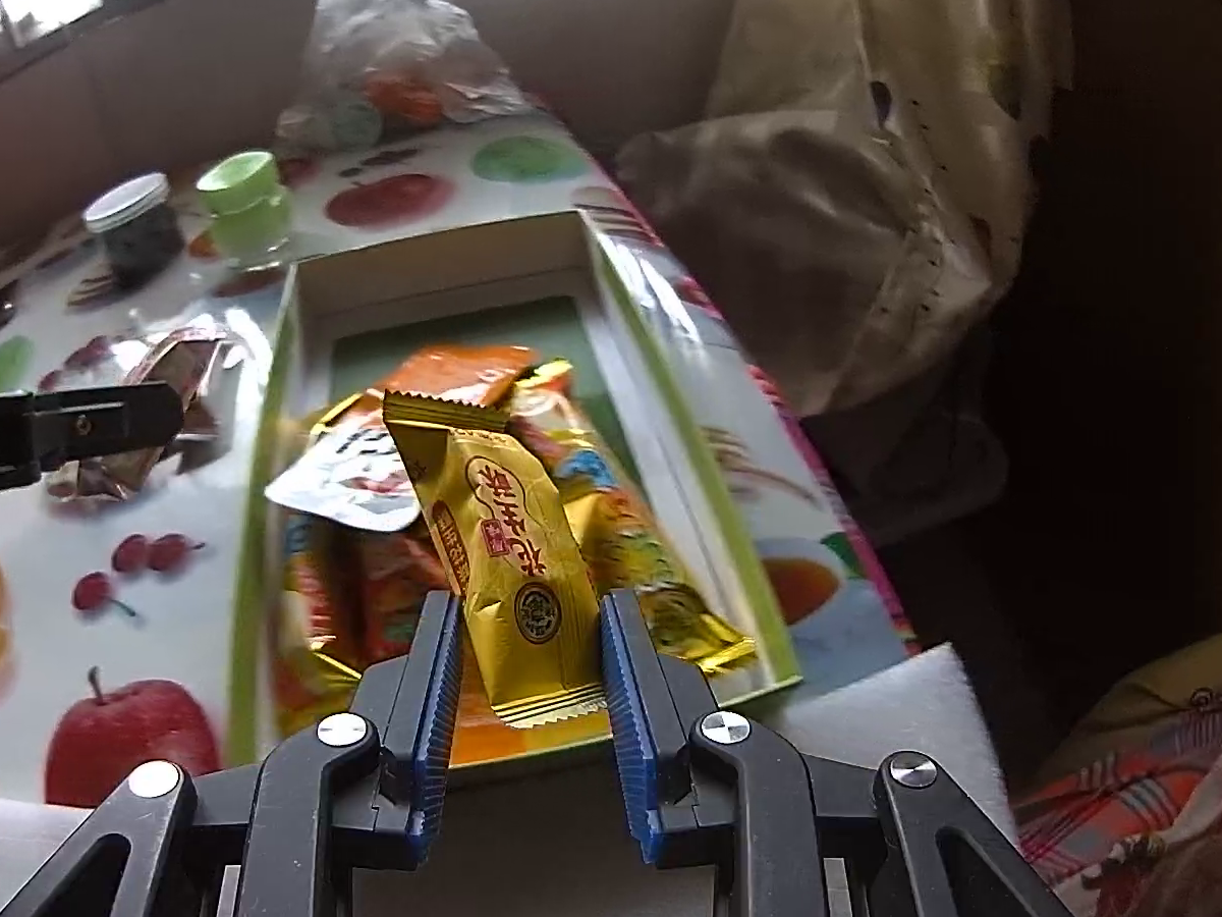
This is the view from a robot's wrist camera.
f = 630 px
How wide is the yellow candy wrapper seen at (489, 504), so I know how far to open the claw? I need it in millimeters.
27
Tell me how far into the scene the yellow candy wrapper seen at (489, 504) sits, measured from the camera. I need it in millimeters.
122
